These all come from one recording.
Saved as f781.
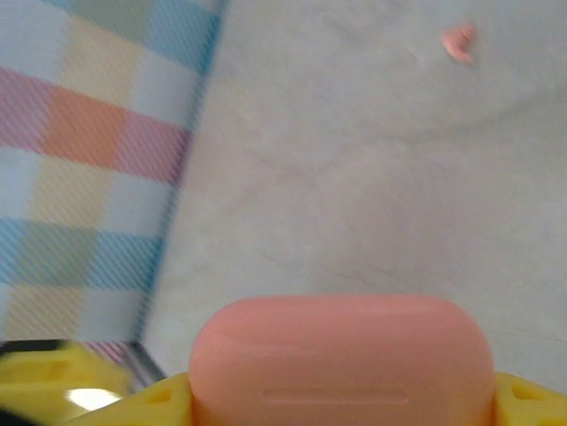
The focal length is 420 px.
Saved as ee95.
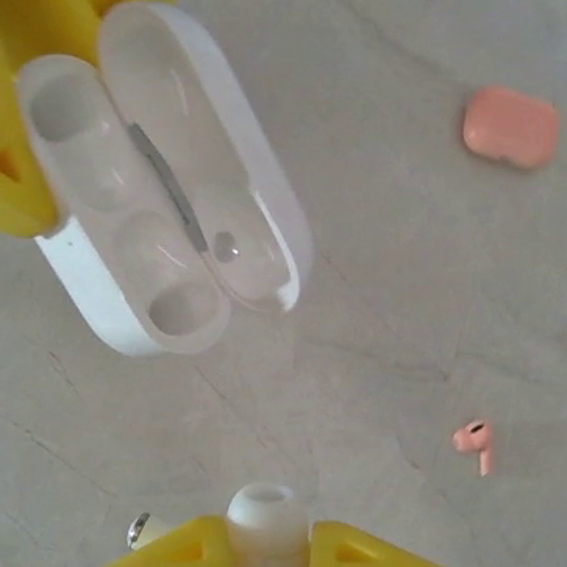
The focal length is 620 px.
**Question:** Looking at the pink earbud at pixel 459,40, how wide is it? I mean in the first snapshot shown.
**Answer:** 2.2 centimetres or so.

